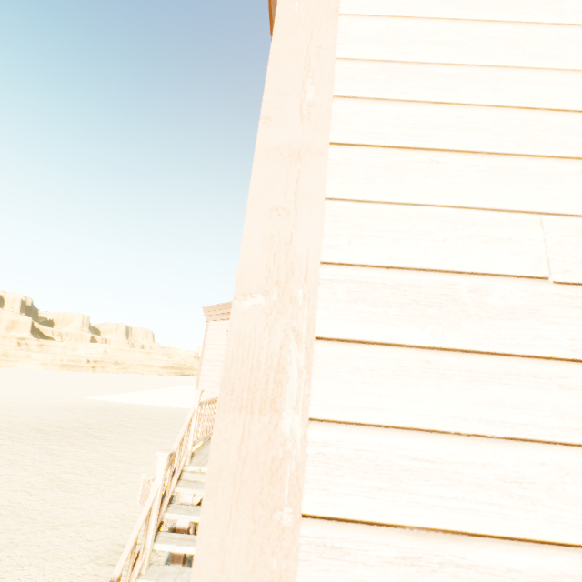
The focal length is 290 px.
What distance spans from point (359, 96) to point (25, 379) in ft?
224

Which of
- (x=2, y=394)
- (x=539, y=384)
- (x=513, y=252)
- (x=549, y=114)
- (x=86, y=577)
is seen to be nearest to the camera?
(x=539, y=384)

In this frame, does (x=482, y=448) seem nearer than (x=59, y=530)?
Yes

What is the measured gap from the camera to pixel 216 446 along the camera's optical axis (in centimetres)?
54

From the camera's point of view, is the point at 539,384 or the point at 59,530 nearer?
the point at 539,384

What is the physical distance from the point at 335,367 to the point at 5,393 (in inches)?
1872

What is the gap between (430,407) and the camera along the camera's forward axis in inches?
22.8

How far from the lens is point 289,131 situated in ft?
2.41

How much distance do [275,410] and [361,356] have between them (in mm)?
205

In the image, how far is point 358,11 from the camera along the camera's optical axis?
88 cm

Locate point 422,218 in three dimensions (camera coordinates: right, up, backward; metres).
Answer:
(0.31, 0.17, -0.69)

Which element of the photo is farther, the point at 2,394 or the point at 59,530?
the point at 2,394

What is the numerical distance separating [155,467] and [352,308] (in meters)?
17.8

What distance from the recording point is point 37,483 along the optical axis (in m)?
11.7

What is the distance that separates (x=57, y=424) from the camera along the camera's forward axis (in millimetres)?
21359

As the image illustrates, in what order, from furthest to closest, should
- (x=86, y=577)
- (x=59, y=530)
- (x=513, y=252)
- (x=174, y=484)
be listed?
(x=59, y=530)
(x=86, y=577)
(x=174, y=484)
(x=513, y=252)

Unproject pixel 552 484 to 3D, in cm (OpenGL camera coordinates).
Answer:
(49, -36, -54)

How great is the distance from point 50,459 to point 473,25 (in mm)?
20395

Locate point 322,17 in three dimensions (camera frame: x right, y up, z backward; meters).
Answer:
(0.09, 0.79, -0.84)

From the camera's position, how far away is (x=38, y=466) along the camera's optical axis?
1339 cm

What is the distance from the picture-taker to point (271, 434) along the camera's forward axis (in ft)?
1.80

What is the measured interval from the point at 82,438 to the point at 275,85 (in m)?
24.0

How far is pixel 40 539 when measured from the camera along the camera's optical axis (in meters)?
8.22
